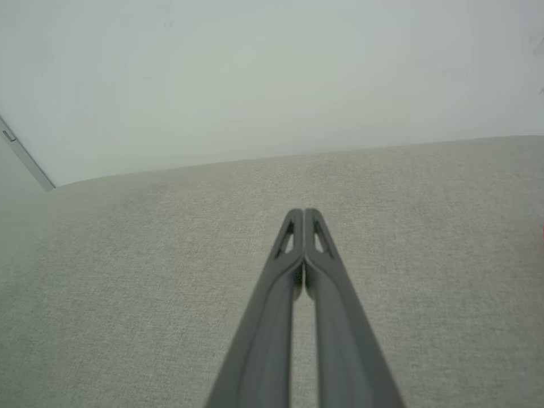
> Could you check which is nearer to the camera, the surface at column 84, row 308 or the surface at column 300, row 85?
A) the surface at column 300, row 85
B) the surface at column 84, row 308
B
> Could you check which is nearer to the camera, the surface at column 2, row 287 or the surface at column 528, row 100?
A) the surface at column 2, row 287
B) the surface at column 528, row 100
A
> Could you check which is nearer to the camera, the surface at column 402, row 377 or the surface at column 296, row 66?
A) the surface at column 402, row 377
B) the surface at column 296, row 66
A
